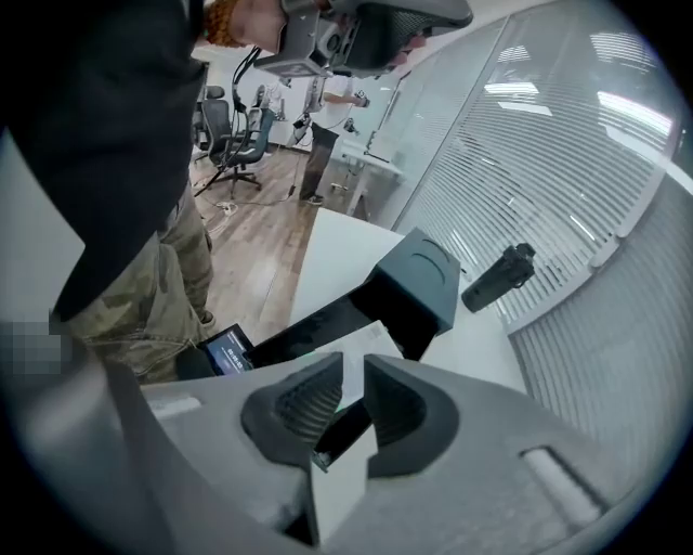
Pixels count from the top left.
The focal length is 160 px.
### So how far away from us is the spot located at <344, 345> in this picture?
Approx. 7.2 in

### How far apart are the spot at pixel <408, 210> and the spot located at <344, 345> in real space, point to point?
Approx. 48.5 in

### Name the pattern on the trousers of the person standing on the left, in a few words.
Camouflage print

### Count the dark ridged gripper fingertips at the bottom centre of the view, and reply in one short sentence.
There are two dark ridged gripper fingertips.

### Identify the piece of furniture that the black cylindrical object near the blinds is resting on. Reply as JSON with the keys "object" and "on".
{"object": "black cylindrical object", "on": "white table"}

